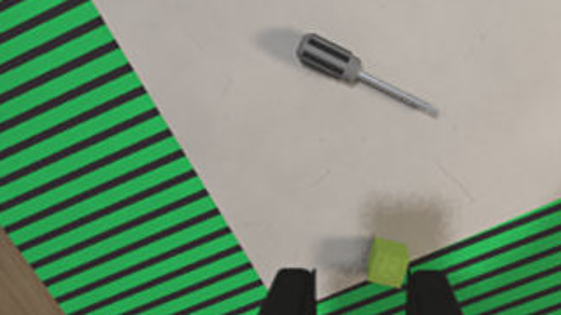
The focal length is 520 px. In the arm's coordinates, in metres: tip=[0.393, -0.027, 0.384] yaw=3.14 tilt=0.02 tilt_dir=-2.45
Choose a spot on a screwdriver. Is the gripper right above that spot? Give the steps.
Screwdriver: at (347, 67)
Going straight down, the gripper lands at: (356, 92)
Gap right in the picture ~ -0.006 m
Gap up in the picture ~ 0.021 m
Picture right, in the arm's axes = (cos(yaw), sin(yaw)) = (cos(3.14), sin(3.14)) = (-1.000, 0.002)
Picture up, in the arm's axes = (-sin(yaw), cos(yaw)) = (-0.002, -1.000)
Move = gap right * picture right + gap up * picture up = -0.006 * (-1.000, 0.002) + 0.021 * (-0.002, -1.000) = (0.006, -0.021) m
Target = tip + move = (0.393, -0.027) + (0.006, -0.021) = (0.399, -0.048) m
Length of the move = sqrt(0.006**2 + (-0.021)**2) = 0.022 m
Lined up (within 0.02 m)? 0.022 >= 0.02, so no
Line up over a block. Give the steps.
Block: at (388, 263)
Going straight down, the gripper lands at: (356, 92)
Gap right in the picture ~ 0.027 m
Gap up in the picture ~ -0.135 m
Picture right, in the arm's axes = (cos(yaw), sin(yaw)) = (cos(3.14), sin(3.14)) = (-1.000, 0.002)
Picture up, in the arm's axes = (-sin(yaw), cos(yaw)) = (-0.002, -1.000)
Move = gap right * picture right + gap up * picture up = 0.027 * (-1.000, 0.002) + (-0.135) * (-0.002, -1.000) = (-0.027, 0.135) m
Target = tip + move = (0.393, -0.027) + (-0.027, 0.135) = (0.366, 0.108) m
Length of the move = sqrt((-0.027)**2 + 0.135**2) = 0.138 m
Already lined up (within 0.02 m)? 0.138 >= 0.02, so no
